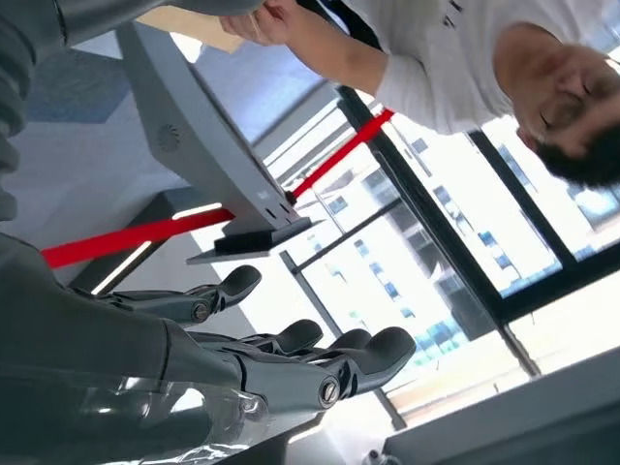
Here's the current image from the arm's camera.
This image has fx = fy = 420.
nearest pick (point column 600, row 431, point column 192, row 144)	point column 192, row 144
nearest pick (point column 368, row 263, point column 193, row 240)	point column 193, row 240
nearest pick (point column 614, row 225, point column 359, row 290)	point column 614, row 225
